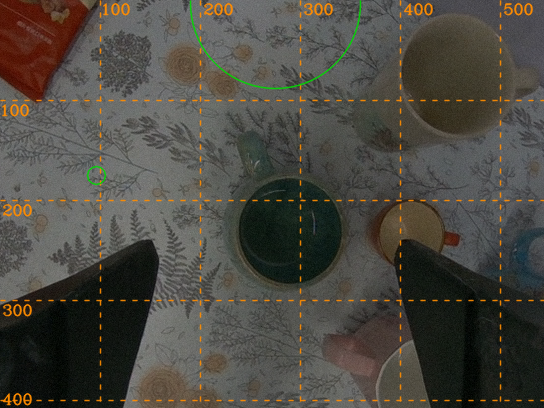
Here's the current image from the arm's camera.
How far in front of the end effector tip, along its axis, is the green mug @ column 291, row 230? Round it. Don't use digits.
Six inches
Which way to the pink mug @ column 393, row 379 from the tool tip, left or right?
Right
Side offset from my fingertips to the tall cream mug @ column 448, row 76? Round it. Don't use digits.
Right by six inches
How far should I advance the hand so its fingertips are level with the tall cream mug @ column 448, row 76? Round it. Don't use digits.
Nine inches
